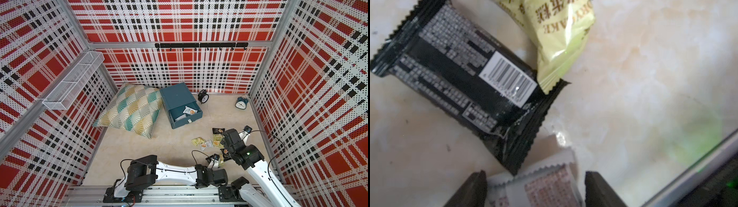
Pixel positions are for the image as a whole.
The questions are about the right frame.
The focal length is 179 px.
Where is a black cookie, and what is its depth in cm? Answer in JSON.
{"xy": [463, 77], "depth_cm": 8.9}
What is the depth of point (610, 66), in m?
0.119
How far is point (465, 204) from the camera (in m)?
0.073
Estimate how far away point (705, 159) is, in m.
0.123
